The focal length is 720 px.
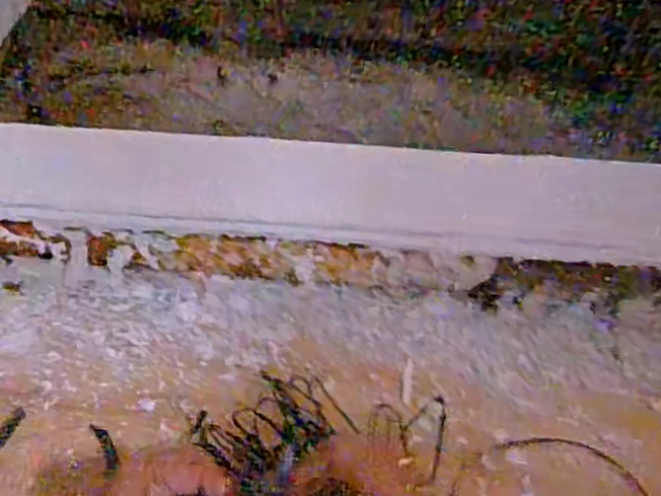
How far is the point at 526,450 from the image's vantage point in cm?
54.7

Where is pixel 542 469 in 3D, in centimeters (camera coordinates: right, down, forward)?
(14.8, 15.9, 53.3)

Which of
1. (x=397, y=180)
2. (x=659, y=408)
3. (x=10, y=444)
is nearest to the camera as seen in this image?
(x=10, y=444)

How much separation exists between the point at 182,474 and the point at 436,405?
0.658ft

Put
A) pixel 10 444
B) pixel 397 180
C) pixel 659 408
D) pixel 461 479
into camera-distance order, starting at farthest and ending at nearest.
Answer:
pixel 397 180
pixel 659 408
pixel 461 479
pixel 10 444

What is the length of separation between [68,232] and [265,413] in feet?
0.744

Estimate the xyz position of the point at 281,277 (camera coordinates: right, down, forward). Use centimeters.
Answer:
(-4.2, 2.6, 61.3)

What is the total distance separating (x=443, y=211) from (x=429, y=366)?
385mm

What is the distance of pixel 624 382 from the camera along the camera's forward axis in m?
0.616

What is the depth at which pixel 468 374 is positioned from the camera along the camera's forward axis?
0.599 metres

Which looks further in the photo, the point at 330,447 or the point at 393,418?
the point at 393,418

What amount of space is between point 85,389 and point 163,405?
62 millimetres

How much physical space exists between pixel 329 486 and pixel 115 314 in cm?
23.0

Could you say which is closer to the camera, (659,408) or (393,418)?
(393,418)

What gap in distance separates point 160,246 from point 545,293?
0.329m

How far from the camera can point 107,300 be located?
578 mm

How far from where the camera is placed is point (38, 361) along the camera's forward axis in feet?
1.699

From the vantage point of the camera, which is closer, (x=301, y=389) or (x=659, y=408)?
(x=301, y=389)

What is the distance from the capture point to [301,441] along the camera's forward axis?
491mm

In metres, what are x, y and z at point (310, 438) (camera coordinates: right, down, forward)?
(-0.013, 0.132, 0.492)

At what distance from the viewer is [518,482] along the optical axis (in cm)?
52.4

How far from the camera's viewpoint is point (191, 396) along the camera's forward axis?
51.6cm

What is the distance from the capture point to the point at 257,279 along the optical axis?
61.2 cm
